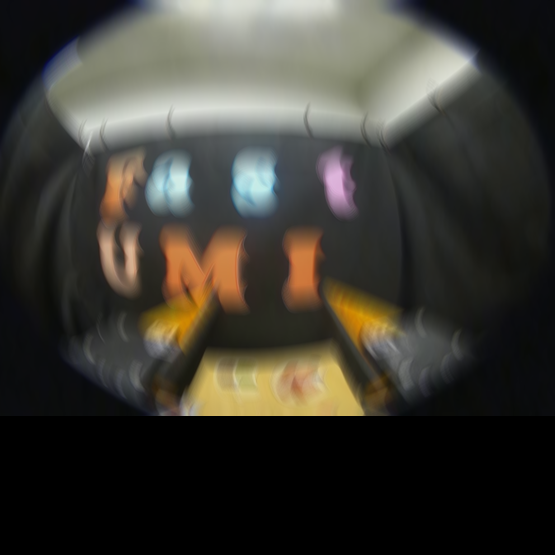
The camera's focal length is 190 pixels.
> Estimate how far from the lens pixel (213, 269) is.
697 mm
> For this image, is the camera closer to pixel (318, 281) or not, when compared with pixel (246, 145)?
yes
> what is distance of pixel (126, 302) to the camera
608 mm
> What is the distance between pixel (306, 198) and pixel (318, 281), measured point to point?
419 mm
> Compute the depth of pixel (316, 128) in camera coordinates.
1083 mm
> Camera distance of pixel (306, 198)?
861 mm
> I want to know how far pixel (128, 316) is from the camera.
587 mm
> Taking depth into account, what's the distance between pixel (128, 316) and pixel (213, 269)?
611 mm
